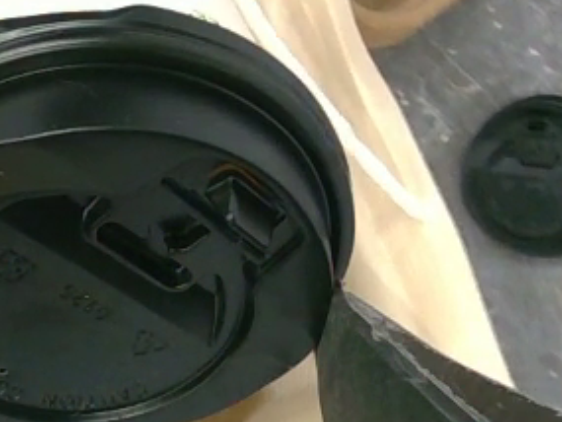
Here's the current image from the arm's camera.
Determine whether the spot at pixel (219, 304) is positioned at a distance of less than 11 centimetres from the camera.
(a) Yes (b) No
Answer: b
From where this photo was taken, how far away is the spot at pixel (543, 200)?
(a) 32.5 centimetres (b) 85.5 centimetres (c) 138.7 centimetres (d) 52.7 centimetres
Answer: d
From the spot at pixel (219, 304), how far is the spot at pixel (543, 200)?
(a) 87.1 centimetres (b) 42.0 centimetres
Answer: b
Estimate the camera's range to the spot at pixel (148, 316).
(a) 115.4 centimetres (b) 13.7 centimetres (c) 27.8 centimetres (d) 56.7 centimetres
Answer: b
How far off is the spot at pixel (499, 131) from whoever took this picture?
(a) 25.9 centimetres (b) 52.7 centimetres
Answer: b
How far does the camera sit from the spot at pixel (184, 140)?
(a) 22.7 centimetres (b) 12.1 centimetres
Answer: b
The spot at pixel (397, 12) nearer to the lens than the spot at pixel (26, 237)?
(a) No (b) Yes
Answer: a
